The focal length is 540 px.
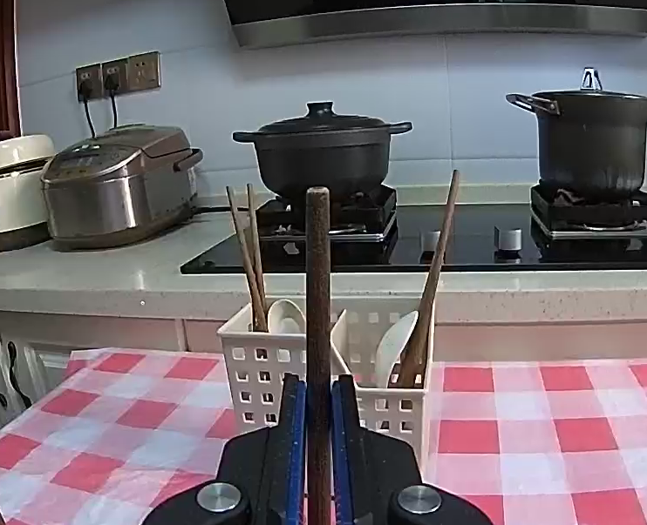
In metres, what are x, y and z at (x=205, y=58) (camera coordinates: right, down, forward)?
(-0.276, -0.479, 1.181)

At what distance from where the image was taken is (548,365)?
58.8 centimetres

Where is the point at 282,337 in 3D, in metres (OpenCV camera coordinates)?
(-0.028, 0.051, 0.365)

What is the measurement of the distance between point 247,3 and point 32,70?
0.728m

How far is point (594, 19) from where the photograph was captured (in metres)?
0.893

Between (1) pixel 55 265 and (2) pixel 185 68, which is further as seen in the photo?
(2) pixel 185 68

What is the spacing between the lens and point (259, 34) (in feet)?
3.421

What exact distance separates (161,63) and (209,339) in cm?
81.0

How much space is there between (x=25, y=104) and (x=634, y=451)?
158.2 centimetres

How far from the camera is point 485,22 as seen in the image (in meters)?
0.954

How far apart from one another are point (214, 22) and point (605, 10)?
861 millimetres

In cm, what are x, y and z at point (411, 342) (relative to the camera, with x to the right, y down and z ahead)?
(6.5, 6.0, 39.6)

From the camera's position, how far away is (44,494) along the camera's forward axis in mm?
405

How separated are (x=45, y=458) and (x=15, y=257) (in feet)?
2.127

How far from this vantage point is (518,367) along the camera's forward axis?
589mm

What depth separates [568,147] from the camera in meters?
0.755

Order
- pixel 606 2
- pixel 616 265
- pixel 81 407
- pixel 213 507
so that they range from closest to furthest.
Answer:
pixel 213 507, pixel 81 407, pixel 616 265, pixel 606 2

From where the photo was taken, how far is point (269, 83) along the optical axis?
3.830 ft

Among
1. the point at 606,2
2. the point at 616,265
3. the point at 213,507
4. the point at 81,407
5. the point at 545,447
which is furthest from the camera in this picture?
the point at 606,2

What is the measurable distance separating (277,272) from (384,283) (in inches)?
6.00

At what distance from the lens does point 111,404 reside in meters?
0.571

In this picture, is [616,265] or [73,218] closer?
[616,265]
